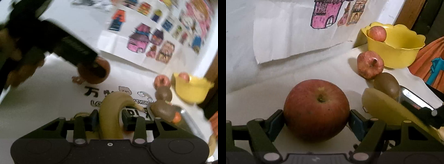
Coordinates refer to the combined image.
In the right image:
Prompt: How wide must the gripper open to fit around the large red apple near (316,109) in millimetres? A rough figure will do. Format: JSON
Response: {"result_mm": 61}

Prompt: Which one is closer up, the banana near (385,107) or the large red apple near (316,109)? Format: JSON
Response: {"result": "large red apple"}

